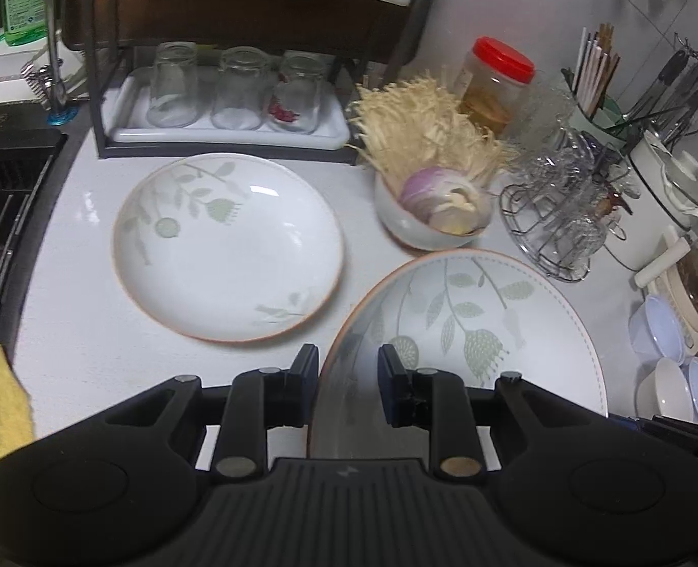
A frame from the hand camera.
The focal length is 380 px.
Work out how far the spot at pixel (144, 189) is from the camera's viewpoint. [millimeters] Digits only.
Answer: 283
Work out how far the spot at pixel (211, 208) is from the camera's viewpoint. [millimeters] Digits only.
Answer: 325
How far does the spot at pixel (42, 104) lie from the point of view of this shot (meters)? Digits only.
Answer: 0.321
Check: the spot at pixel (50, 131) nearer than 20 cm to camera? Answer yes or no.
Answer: No.
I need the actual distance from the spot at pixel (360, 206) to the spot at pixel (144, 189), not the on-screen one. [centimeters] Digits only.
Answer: 21.5
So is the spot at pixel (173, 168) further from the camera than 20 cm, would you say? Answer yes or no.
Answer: Yes.
